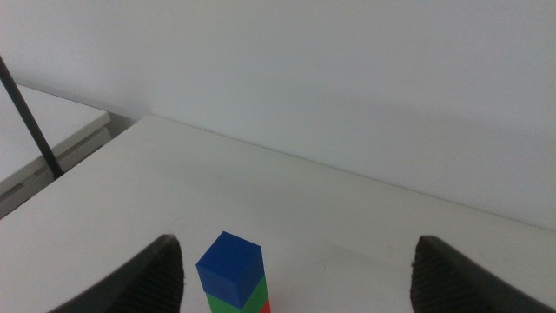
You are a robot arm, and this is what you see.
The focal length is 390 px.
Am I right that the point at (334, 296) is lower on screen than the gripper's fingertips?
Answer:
yes
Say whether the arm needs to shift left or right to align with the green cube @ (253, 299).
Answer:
left
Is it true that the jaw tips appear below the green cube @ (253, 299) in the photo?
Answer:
no
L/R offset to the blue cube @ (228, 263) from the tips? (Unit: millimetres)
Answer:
57 millimetres to the left
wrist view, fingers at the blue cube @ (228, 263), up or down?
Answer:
down
